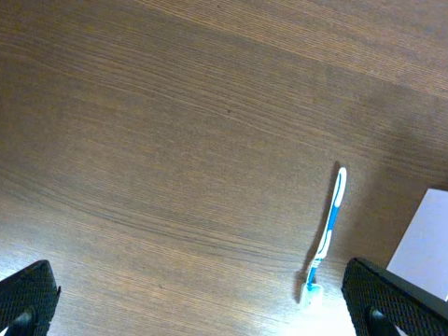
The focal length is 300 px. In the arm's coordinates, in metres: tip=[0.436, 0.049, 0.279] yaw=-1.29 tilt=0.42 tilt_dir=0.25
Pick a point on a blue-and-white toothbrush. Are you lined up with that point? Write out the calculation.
Blue-and-white toothbrush: at (311, 300)
Spot straight below the gripper: (199, 186)
Error right in the picture ≈ 0.146 m
Error up in the picture ≈ -0.147 m
Picture right, in the arm's axes = (cos(yaw), sin(yaw)) = (cos(-1.29), sin(-1.29)) = (0.277, -0.961)
Picture up, in the arm's axes = (-sin(yaw), cos(yaw)) = (0.961, 0.277)
Move = error right · picture right + error up · picture up = 0.146 · (0.277, -0.961) + (-0.147) · (0.961, 0.277) = (-0.101, -0.181) m
Goal = tip + move = (0.436, 0.049) + (-0.101, -0.181) = (0.335, -0.132) m
Distance to move = √((-0.101)² + (-0.181)²) = 0.207 m
Lined up (within 0.02 m)? 0.207 ≥ 0.02, so no
